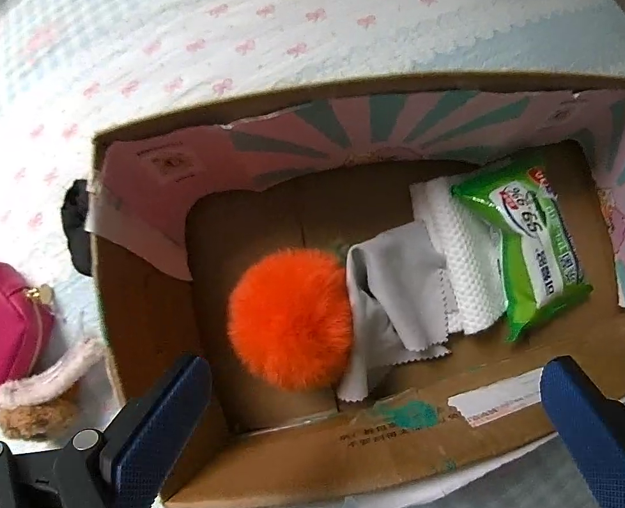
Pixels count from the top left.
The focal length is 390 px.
Please report the distance between the lens and point <601, 450>. Tell me briefly.
Answer: About 6.2 centimetres.
Please report the distance between the lens and point <360, 466>. Tell me briefly.
Answer: About 15.9 centimetres.
Please report the distance between the lens and point <285, 72>. Tell me briefly.
Answer: About 27.8 centimetres.
Please report the distance between the lens and point <62, 360>. Tell me briefly.
Answer: About 24.3 centimetres.
